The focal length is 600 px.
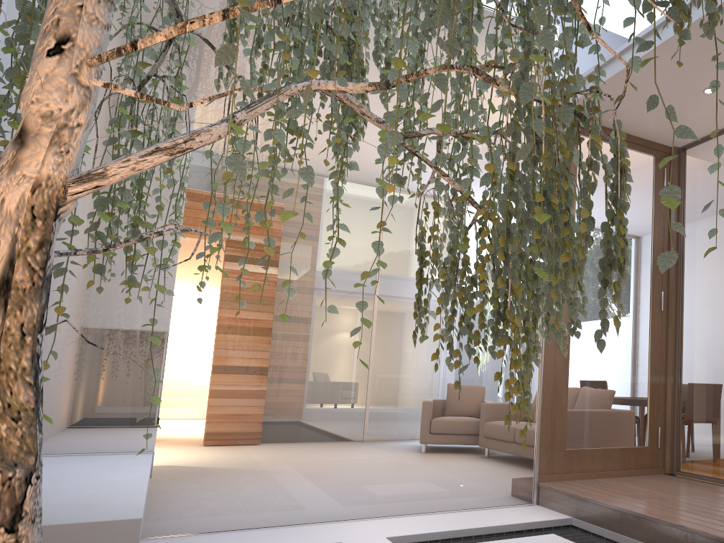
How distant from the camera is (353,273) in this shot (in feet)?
11.4

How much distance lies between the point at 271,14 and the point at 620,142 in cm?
79

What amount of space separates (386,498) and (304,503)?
43 cm

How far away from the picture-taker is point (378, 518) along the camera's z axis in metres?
3.31

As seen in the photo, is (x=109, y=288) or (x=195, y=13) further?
(x=195, y=13)

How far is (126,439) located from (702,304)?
3479mm

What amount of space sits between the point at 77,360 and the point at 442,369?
1.73m

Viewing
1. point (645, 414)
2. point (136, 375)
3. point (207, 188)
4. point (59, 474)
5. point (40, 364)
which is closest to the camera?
point (40, 364)

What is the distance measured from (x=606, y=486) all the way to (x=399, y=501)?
4.14 feet

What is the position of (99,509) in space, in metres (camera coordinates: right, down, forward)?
(-0.67, 0.65, 1.84)

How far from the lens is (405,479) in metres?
3.38

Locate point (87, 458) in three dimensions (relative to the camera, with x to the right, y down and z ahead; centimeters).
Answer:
(-111, 80, 293)

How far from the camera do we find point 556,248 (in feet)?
3.28

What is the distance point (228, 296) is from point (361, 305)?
191cm

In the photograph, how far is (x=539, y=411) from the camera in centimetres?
365

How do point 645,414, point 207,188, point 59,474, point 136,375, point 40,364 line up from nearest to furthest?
1. point 40,364
2. point 59,474
3. point 136,375
4. point 207,188
5. point 645,414

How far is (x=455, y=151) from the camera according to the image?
1758 mm

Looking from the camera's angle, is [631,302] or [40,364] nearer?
[40,364]

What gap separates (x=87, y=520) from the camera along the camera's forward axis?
171cm

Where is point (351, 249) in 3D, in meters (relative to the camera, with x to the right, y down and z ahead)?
(-0.05, -0.12, 3.50)

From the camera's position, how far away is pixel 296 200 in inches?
136

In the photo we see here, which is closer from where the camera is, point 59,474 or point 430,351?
point 59,474

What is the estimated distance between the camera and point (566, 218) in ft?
3.36
